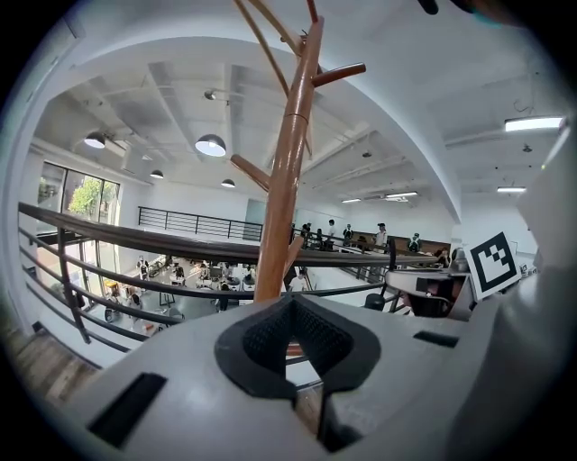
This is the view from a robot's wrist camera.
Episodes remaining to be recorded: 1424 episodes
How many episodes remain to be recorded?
There are 1424 episodes remaining to be recorded.
Tell me the distance from the camera to the point at (258, 120). In centimetres, please. Answer in JSON.
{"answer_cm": 300}
Check whether the distance from the camera to the pole seen at (284, 197) is below 30 cm. Answer in JSON.
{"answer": true}
How far does the camera sit from the point at (398, 186), in centimetres? Answer in JSON.
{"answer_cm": 427}
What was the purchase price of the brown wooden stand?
Cannot be determined from the photo.
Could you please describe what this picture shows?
The picture shows a gripper in front of a brown, branching wooden stand beside a dark railing, which overlooks a bright, white-walled space with people and hanging lamps.
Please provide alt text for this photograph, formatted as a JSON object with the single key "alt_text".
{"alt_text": "Wide-angle view from a gripper facing a brown wooden stand with pegs, with a railing and a large white room beyond it."}
